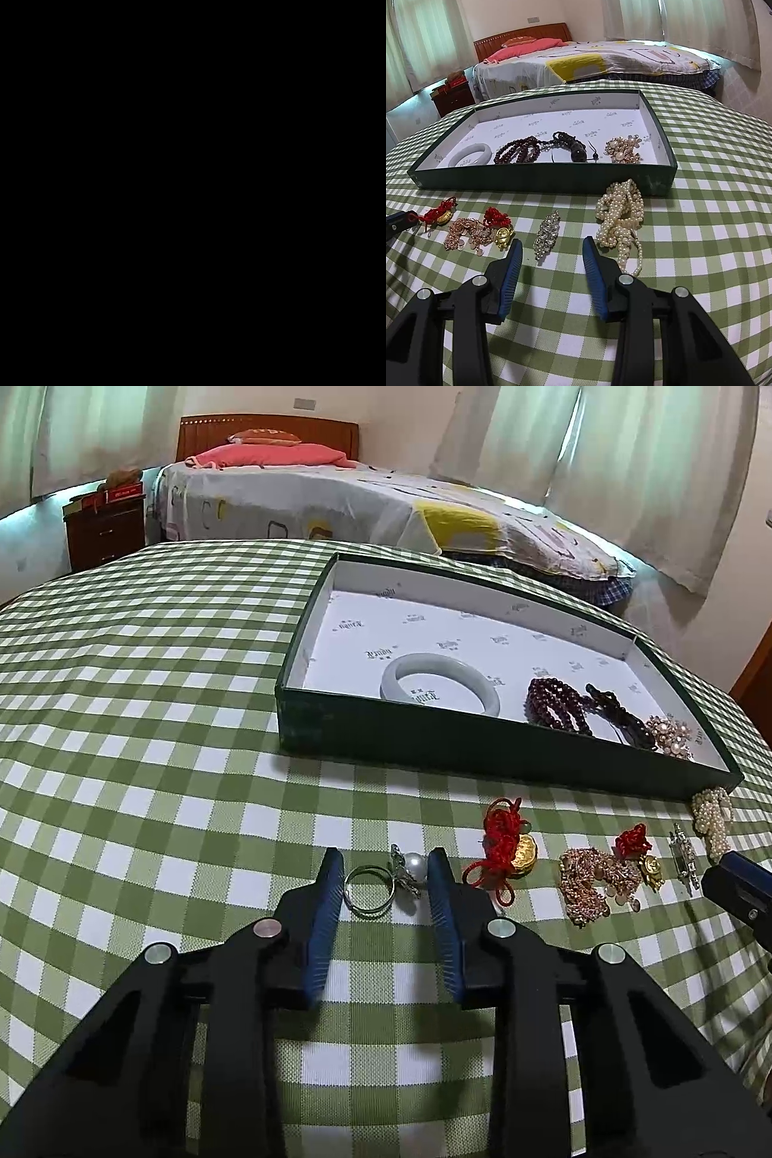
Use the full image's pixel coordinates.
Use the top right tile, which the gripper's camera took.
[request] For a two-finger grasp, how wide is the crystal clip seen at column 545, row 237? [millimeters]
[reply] About 16 mm.
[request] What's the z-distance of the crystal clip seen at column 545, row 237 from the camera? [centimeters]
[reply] The depth is 14.4 cm.
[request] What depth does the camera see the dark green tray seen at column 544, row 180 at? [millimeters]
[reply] Depth: 171 mm.
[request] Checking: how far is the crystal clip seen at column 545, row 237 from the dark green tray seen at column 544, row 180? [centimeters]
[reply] The distance is about 5.3 cm.
